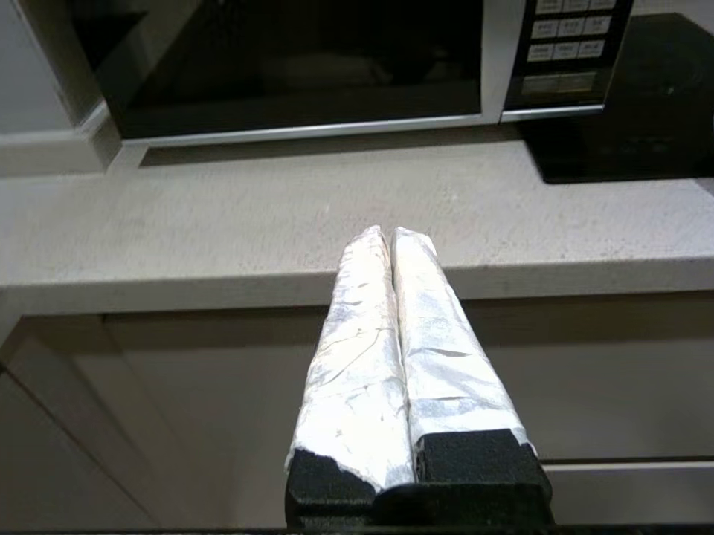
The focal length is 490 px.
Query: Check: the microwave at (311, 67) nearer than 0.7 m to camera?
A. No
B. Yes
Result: B. Yes
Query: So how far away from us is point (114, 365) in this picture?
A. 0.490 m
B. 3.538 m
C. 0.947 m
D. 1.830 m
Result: A. 0.490 m
